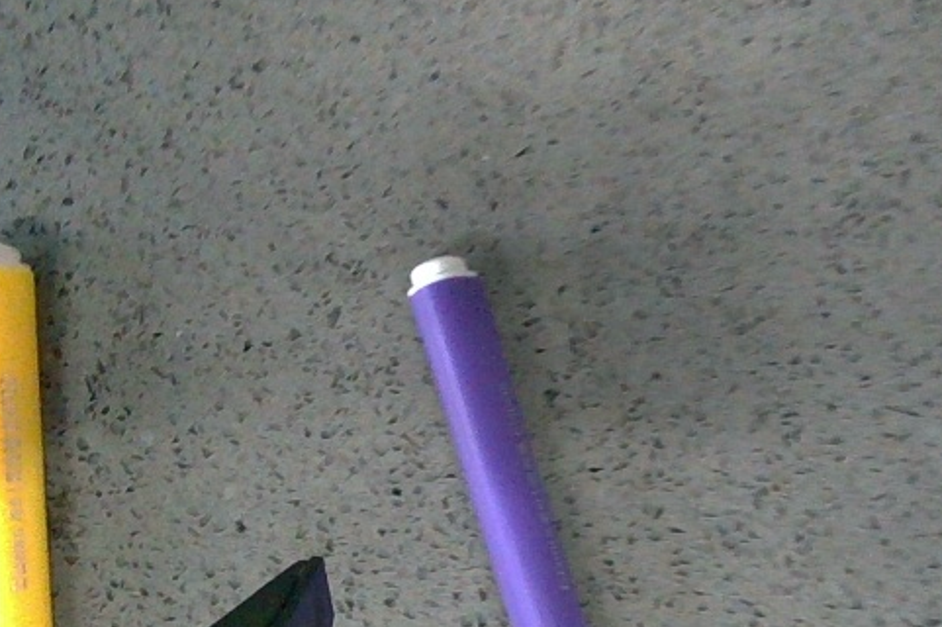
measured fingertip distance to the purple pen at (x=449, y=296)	8cm.
